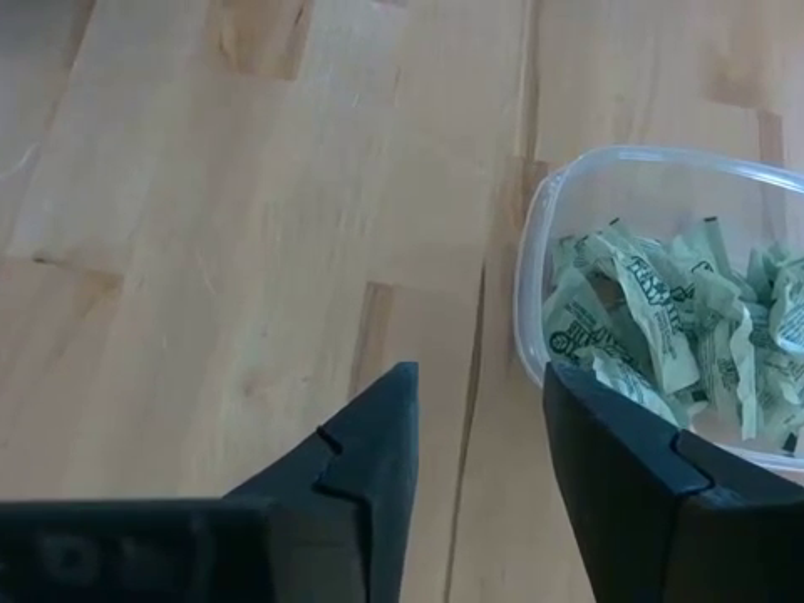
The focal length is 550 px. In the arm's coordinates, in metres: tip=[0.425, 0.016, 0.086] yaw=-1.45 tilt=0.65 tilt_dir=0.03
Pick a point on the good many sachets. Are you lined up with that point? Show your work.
Good many sachets: pixel (697, 327)
Going straight down, the gripper lands at: (453, 423)
Error right in the image ≈ 0.077 m
Error up in the image ≈ 0.029 m
Image right, in the arm's axes = (cos(yaw), sin(yaw)) = (cos(-1.45), sin(-1.45)) = (0.121, -0.993)
Image up, in the arm's axes = (-sin(yaw), cos(yaw)) = (0.993, 0.121)
Move = error right × image right + error up × image up = 0.077 × (0.121, -0.993) + 0.029 × (0.993, 0.121) = (0.038, -0.073) m
Goal = tip + move = (0.425, 0.016) + (0.038, -0.073) = (0.463, -0.057) m
Distance to move = √(0.038² + (-0.073)²) = 0.082 m
Lined up (within 0.02 m)? 0.082 ≥ 0.02, so no
